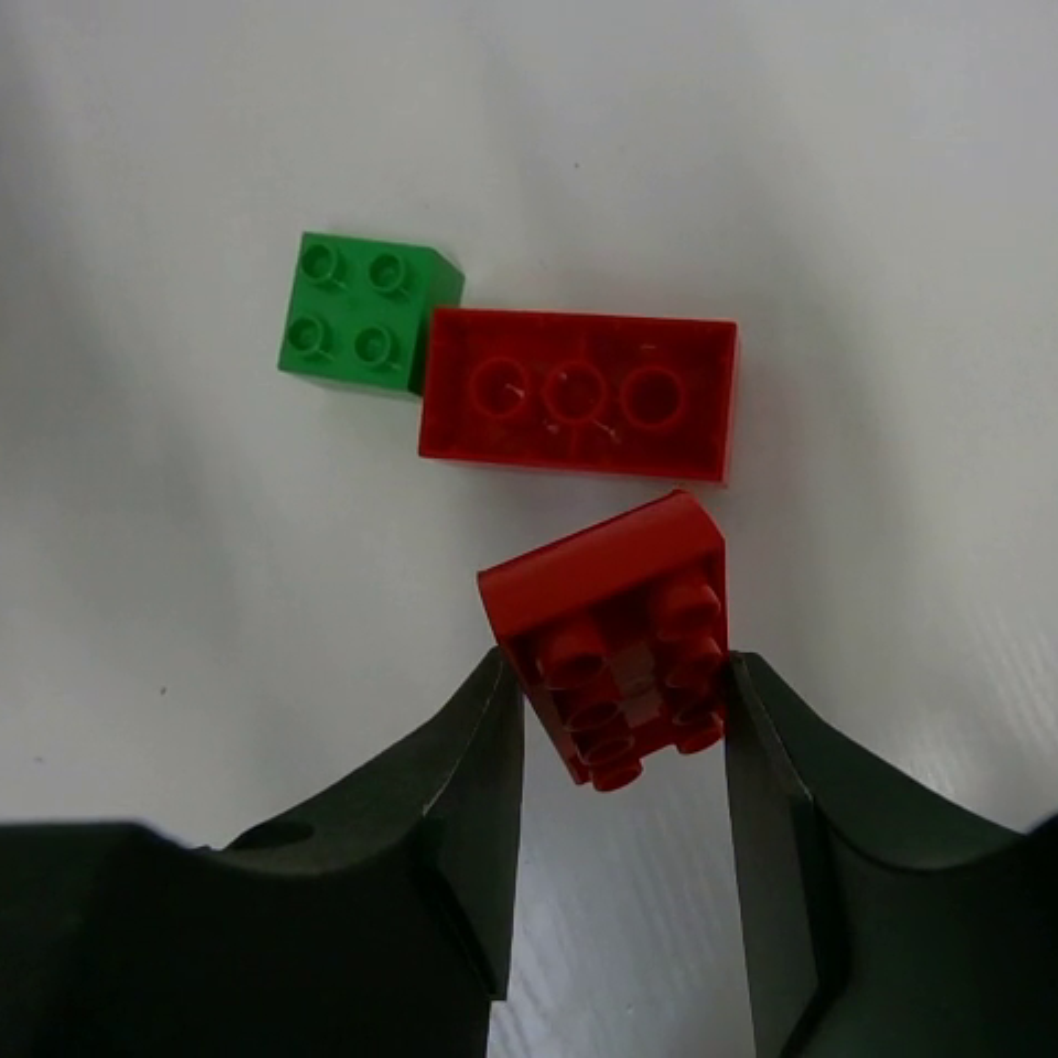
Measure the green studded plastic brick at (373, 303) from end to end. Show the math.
Real span ~ 3.0 cm
Edges: (359, 384), (385, 243)
Apparent span = sqrt((385 - 359)**2 + (384 - 243)**2) = 143 px
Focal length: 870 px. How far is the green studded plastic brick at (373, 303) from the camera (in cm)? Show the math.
Distance = focal length * real span / apparent span = 870 * 3.0 / 143 = 18.3 cm
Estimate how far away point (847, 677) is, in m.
0.187
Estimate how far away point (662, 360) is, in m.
0.175
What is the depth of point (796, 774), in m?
0.088
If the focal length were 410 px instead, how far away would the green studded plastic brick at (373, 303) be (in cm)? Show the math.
Distance = focal length * real span / apparent span = 410 * 3.0 / 143 = 8.6 cm
